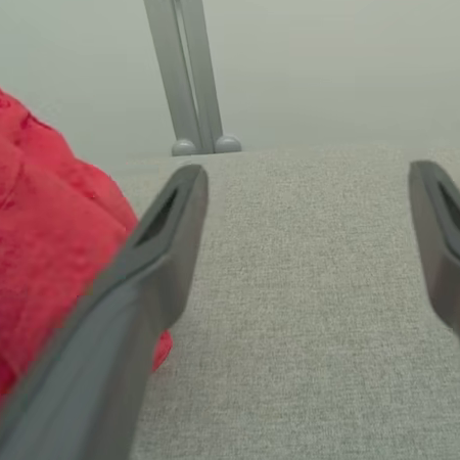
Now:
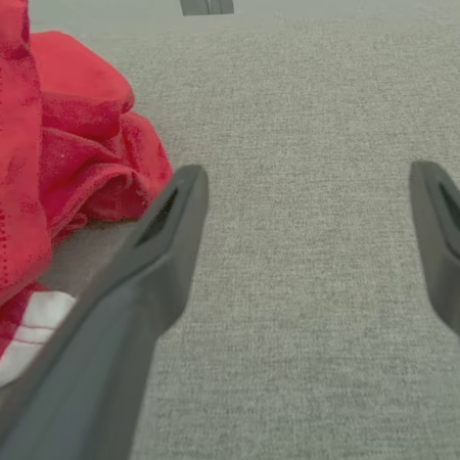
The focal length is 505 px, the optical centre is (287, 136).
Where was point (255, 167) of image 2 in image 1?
[240, 322]
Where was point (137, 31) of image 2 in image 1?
[137, 179]
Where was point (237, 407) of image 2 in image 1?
out of view
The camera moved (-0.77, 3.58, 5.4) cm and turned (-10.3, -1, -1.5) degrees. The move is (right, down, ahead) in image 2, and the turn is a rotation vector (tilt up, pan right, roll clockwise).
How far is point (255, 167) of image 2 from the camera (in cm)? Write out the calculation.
In image 1: (240, 322)
Lens distortion: small
Corrected for the turn = (240, 322) rotated by (10.3, 1, 1.5) degrees = (247, 223)
Parallax in y = 223 - 167 = 56 px
Pixels from centre = 223 - 136 = 87 px
Depth = (focal length * move down - pixels from centre * move ahead) / parallax = (505 * 3.58 - 87 * 5.4) / 56 = (1807.9 - 469.8) / 56 = 1338.1 / 56 = 23.9 cm
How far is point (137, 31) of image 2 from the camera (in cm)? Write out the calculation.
In image 1: (137, 179)
Lens distortion: small
Corrected for the turn = (137, 179) rotated by (10.3, 1, 1.5) degrees = (146, 84)
Parallax in y = 84 - 31 = 53 px
Pixels from centre = 84 - 136 = -52 px
Depth = (focal length * move down - pixels from centre * move ahead) / parallax = (505 * 3.58 - (-52) * 5.4) / 53 = (1807.9 - (-280.8)) / 53 = 2088.7 / 53 = 39.4 cm
